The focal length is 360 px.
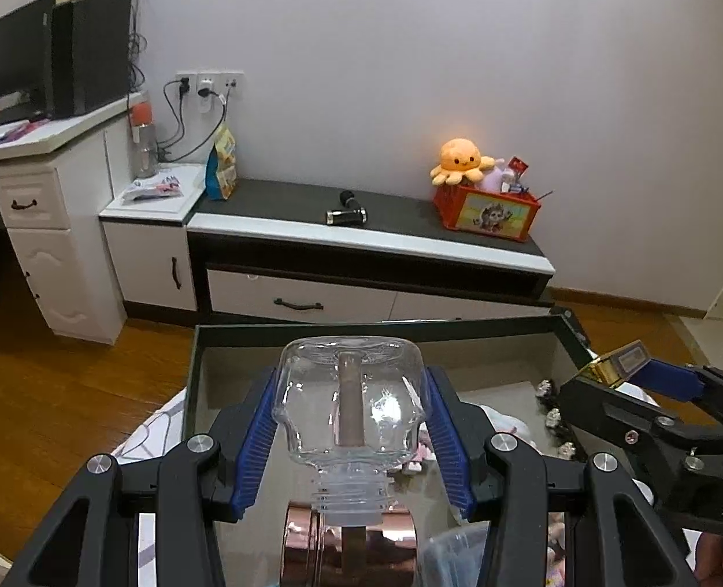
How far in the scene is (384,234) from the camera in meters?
1.037

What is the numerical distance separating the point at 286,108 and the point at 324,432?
1.184 m

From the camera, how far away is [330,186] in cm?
124.7

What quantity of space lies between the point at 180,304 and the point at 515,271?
1098 millimetres

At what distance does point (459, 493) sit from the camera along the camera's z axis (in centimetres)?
7.3

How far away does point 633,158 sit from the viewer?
3.848ft

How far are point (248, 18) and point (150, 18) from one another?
36.1 cm

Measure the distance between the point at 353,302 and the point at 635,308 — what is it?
1.875 metres

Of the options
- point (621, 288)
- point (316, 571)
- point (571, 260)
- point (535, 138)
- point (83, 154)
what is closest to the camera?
point (316, 571)

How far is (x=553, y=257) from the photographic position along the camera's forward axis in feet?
4.937

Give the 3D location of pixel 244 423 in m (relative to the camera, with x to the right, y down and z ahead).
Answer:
(-0.031, 0.035, 0.088)

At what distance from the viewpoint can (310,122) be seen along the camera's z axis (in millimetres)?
1088

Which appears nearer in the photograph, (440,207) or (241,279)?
(241,279)

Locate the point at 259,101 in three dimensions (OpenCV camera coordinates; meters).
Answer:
(-0.333, -0.635, 1.024)

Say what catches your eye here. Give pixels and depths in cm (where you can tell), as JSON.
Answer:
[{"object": "clear glass bottle", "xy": [351, 400]}, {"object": "rose-gold cap", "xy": [351, 545], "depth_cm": 9.2}, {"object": "dark open box", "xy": [357, 331]}]

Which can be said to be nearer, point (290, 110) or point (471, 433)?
point (471, 433)

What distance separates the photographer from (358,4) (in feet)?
2.753

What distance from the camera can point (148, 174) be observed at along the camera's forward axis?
1007 millimetres
